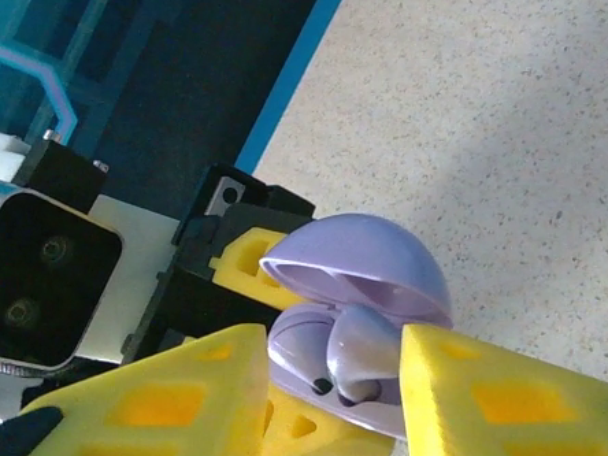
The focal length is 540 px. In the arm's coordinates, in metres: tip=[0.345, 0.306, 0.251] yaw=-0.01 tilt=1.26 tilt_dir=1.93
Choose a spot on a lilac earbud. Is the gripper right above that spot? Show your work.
Lilac earbud: pixel (364, 344)
Where the gripper would land: (354, 355)
Error right in the image ≈ 0.002 m
Error up in the image ≈ 0.002 m
Image right, in the arm's axes = (cos(yaw), sin(yaw)) = (cos(-0.01), sin(-0.01)) = (1.000, -0.010)
Image up, in the arm's axes = (-sin(yaw), cos(yaw)) = (0.010, 1.000)
Move = error right * image right + error up * image up = 0.002 * (1.000, -0.010) + 0.002 * (0.010, 1.000) = (0.002, 0.002) m
New position = tip + move = (0.345, 0.306) + (0.002, 0.002) = (0.347, 0.308) m
Distance to move = sqrt(0.002^2 + 0.002^2) = 0.003 m
Lined up (within 0.02 m)? 0.003 < 0.02, so yes
